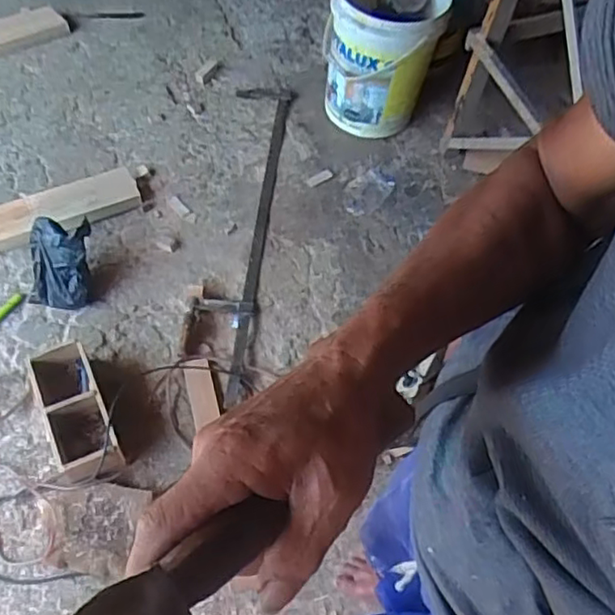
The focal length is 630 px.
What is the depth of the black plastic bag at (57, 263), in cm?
152.4
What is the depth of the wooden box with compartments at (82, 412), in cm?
137.8
